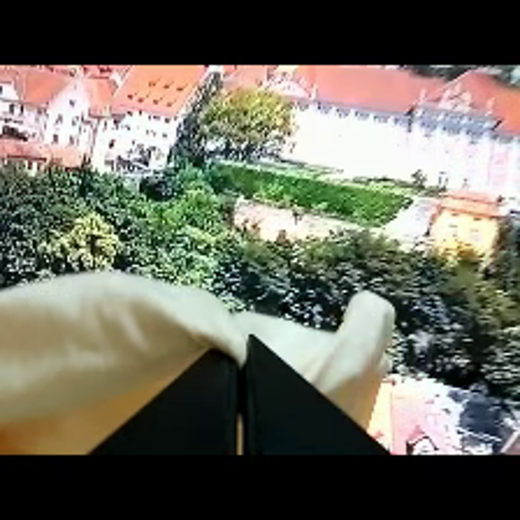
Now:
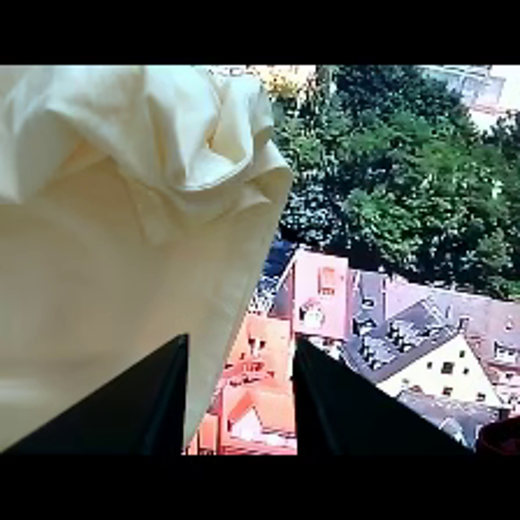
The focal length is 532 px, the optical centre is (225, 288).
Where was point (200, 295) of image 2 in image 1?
hidden
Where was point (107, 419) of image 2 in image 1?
on the gripper
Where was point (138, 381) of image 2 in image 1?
on the gripper
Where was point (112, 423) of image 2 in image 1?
on the gripper
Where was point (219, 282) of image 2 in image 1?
hidden
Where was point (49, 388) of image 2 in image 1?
out of view
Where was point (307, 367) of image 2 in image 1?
on the gripper
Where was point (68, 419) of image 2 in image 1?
on the gripper
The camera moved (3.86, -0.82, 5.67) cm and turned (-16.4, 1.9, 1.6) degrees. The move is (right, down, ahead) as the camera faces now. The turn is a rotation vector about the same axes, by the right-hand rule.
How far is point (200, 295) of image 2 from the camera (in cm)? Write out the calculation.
Match in image 1: hidden, so can't triangulate
Depth by eye ≈ 35.5 cm
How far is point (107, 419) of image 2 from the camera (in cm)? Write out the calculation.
Match in image 1: it moves with the camera, so can't triangulate
Depth by eye ≈ 10.8 cm
